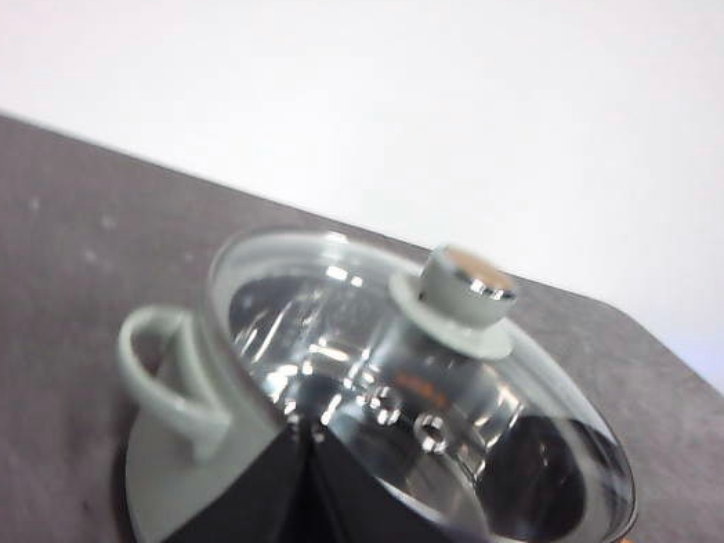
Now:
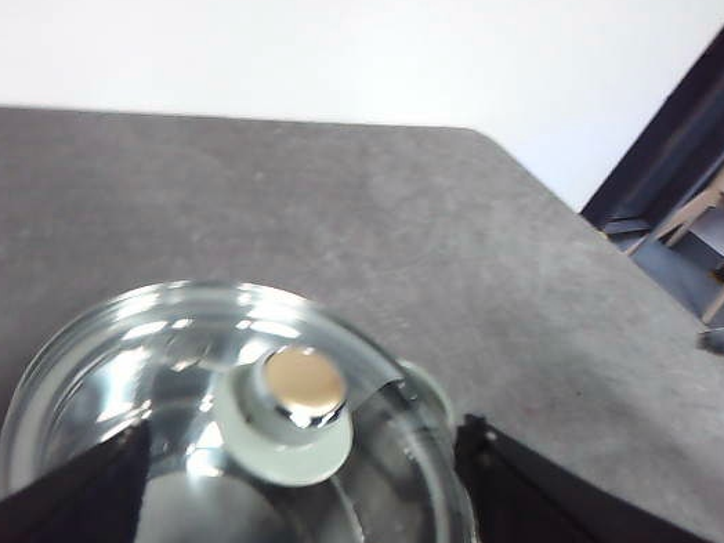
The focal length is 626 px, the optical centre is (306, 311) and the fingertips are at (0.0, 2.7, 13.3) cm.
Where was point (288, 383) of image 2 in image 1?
[465, 261]
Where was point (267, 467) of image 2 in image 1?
[436, 328]
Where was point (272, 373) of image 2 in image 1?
[453, 254]
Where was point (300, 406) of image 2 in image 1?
[476, 278]
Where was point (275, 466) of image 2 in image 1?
[443, 331]
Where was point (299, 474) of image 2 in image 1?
[462, 343]
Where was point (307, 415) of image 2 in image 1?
[480, 285]
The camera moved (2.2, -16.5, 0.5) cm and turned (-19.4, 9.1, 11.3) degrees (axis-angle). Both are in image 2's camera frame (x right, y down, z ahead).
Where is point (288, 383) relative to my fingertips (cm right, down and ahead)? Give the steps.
Match in image 1: (465, 261)
Lens distortion: small
Without the rotation = (465, 261) rotated by (19.4, -9.1, -11.3) degrees = (337, 15)
Parallax in y = 15 − 383 = -368 px
Pixels from centre = 15 − 311 = -296 px
Depth = (focal length × move down − pixels from centre × move ahead) / parallax = (626 × (-16.5) − (-296) × 0.5) / (-368) = (-10329 − (-148)) / (-368) = -10181 / (-368) = 27.7 cm
Right of the camera = (x − centre x) × depth / focal length = (288 − 306) × 27.7 / 626 = -0.8 cm
Down from the camera = (y − centre y) × depth / focal length = (383 − 311) × 27.7 / 626 = 3.2 cm
Offset = (right, down, depth) − fingertips = (-0.8, 3.2, 27.7) − (0.0, 2.7, 13.3) = (-0.8, 0.5, 14.4) cm
Would the fingertips close on that exact spot? no
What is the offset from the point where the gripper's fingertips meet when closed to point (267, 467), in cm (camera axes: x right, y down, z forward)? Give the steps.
Match in image 1: (436, 328)
Lens distortion: small
Without the rotation = (436, 328) rotated by (19.4, -9.1, -11.3) degrees = (318, 95)
Parallax in y = 95 − 467 = -372 px
Pixels from centre = 95 − 311 = -216 px
Depth = (focal length × move down − pixels from centre × move ahead) / parallax = (626 × (-16.5) − (-216) × 0.5) / (-372) = (-10329 − (-108)) / (-372) = -10221 / (-372) = 27.5 cm
Right of the camera = (x − centre x) × depth / focal length = (267 − 306) × 27.5 / 626 = -1.7 cm
Down from the camera = (y − centre y) × depth / focal length = (467 − 311) × 27.5 / 626 = 6.9 cm
Offset = (right, down, depth) − fingertips = (-1.7, 6.9, 27.5) − (0.0, 2.7, 13.3) = (-1.7, 4.2, 14.2) cm
Would the fingertips close on that exact spot? no
